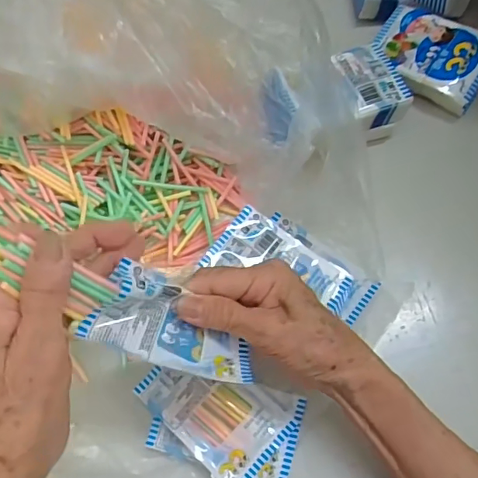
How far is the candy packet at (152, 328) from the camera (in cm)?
29.3
